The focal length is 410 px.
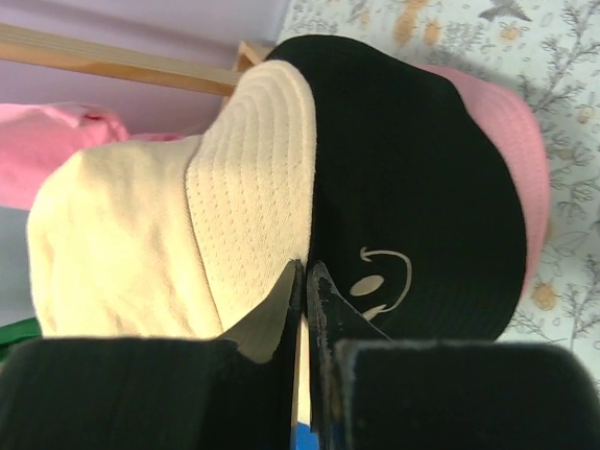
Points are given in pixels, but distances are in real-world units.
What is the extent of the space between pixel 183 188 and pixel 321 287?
0.308ft

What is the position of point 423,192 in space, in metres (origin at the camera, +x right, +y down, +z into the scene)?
(0.070, -0.018, 0.230)

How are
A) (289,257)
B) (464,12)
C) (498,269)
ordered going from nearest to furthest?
(289,257) → (498,269) → (464,12)

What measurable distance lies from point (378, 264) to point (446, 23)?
0.947 ft

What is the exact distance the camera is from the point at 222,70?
51.1cm

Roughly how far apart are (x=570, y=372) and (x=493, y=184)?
242 mm

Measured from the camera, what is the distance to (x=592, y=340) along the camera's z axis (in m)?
0.293

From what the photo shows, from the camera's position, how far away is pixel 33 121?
0.255m

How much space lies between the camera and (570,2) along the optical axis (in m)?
0.297

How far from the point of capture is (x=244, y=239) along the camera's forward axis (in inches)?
6.82

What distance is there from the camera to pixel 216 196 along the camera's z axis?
6.98 inches

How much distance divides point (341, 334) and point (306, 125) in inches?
3.99

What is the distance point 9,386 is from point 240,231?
141 millimetres

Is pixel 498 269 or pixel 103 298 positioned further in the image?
pixel 498 269

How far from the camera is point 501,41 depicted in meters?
0.340

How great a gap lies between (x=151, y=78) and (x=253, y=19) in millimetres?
245

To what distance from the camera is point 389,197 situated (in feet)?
0.720

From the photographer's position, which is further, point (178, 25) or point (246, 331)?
point (178, 25)

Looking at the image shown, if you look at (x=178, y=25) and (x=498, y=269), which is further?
(x=178, y=25)

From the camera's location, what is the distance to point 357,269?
0.683 ft

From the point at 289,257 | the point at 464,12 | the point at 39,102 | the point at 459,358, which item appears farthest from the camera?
the point at 39,102

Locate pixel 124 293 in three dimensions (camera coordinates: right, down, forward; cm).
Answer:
(-8.4, 3.3, 19.6)

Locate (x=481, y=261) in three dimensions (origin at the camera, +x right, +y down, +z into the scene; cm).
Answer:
(10.7, 2.2, 23.9)
